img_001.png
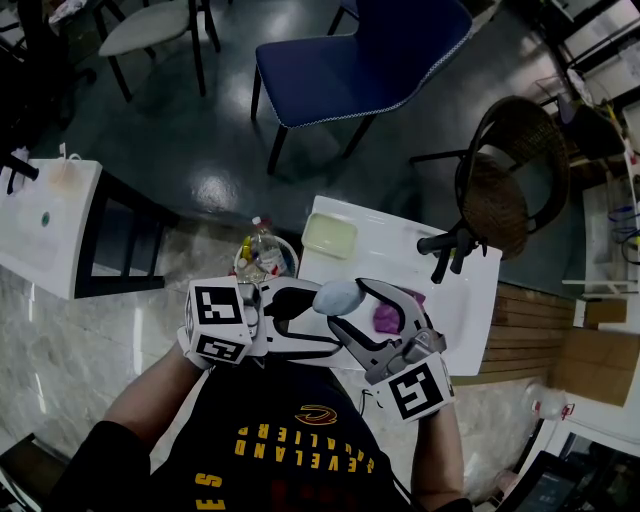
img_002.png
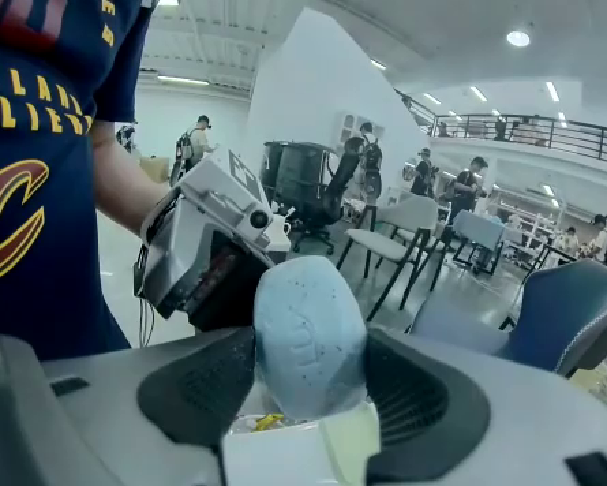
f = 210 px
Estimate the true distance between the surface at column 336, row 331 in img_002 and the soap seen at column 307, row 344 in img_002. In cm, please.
About 1.4 cm.
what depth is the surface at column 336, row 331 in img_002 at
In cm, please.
About 9.0 cm.
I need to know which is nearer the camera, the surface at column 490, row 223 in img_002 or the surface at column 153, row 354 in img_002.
The surface at column 153, row 354 in img_002.
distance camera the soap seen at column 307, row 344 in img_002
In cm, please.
About 8.9 cm.
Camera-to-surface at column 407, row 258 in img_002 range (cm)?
About 107.6 cm.
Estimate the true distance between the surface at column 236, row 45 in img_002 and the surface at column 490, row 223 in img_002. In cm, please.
About 447.0 cm.
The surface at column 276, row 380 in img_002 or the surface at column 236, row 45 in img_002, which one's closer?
The surface at column 276, row 380 in img_002.
